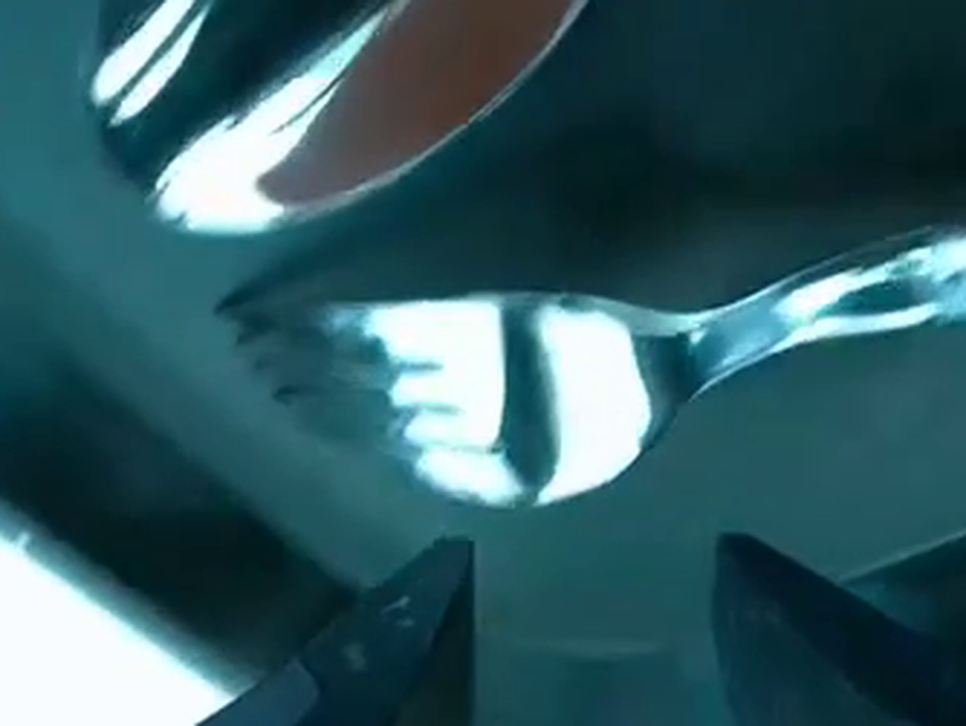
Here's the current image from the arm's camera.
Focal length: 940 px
Which side of the image centre is crowded by the fork @ (x=750, y=328), right or left? -> Right.
For the fork @ (x=750, y=328) to come late in a sideways sweep across the picture, which side should the sweep start on, left or right? -> Left.
